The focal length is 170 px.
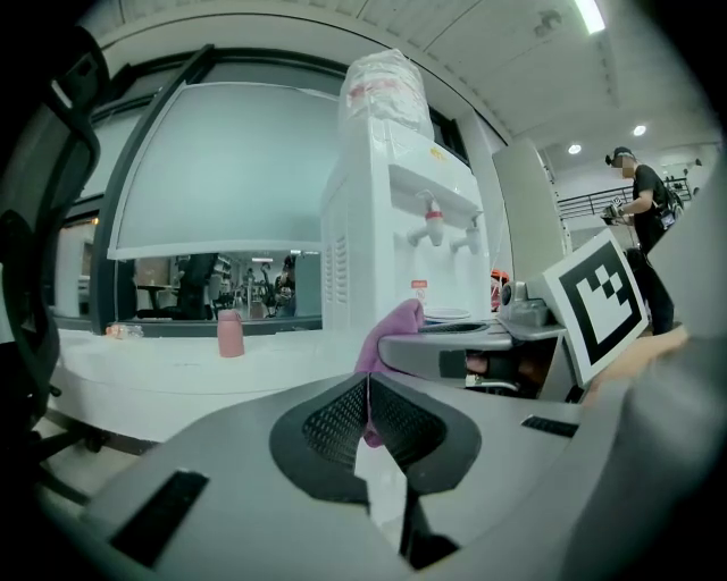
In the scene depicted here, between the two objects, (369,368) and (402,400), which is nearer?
(402,400)

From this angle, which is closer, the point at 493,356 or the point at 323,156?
the point at 493,356

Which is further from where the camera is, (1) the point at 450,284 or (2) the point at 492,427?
(1) the point at 450,284

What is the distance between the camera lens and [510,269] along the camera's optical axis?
1152mm

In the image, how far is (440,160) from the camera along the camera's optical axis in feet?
0.81

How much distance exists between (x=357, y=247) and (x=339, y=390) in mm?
185

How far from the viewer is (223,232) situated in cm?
62.9

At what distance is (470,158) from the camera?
4.414ft

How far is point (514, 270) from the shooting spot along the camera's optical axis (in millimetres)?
1137

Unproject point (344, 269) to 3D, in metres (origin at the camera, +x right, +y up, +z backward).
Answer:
(-0.033, 0.033, -0.271)

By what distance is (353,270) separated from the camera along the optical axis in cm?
24.0

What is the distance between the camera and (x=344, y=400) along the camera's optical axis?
78 mm

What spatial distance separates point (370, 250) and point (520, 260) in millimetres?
1530

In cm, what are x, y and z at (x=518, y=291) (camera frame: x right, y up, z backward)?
(11.9, -0.1, -10.7)

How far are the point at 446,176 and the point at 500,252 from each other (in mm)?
1411

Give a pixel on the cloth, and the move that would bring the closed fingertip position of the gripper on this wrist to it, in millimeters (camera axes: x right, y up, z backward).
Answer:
(379,334), offset (5, 13, -43)

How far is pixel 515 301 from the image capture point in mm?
107

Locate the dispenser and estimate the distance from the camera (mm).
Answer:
[398,217], 244 mm
